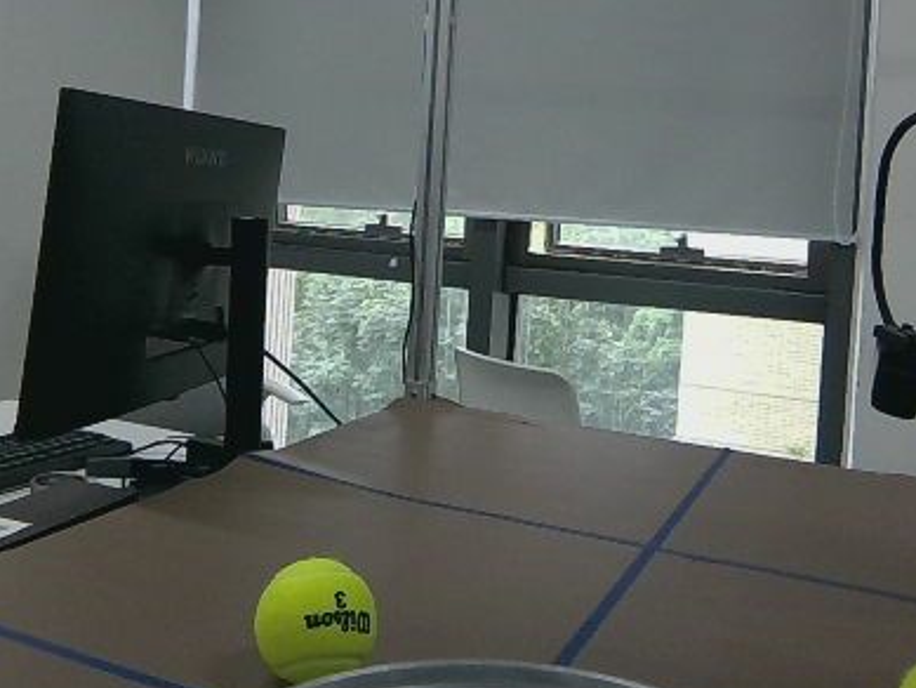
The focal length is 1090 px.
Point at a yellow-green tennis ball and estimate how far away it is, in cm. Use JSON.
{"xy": [319, 616], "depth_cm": 59.3}
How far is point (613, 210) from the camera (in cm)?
255.3
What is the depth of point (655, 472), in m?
1.111
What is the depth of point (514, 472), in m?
1.075
